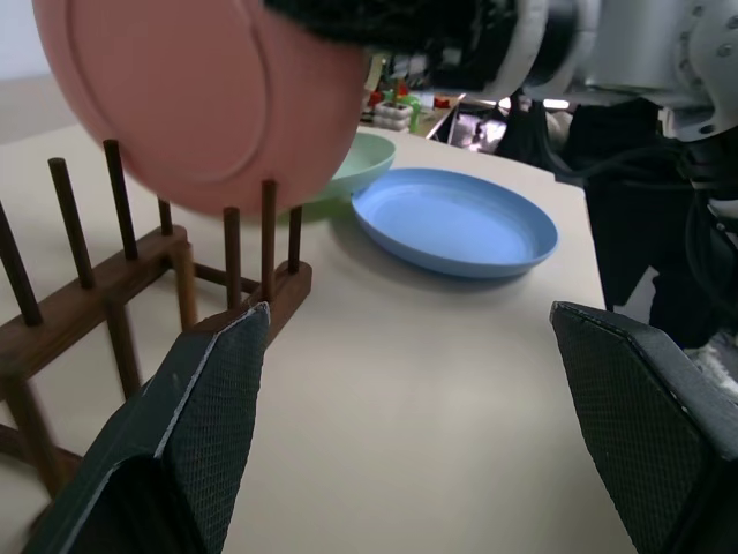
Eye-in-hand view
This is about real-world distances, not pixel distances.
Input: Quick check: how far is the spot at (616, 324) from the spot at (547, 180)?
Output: About 23.7 inches.
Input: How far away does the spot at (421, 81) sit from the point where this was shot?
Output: About 8.7 inches.
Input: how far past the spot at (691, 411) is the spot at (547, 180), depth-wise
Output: About 22.3 inches.
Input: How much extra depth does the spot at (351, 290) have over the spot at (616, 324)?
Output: About 10.8 inches.
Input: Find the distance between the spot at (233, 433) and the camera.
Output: About 3.1 inches.
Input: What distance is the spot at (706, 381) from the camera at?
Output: About 2.6 inches.
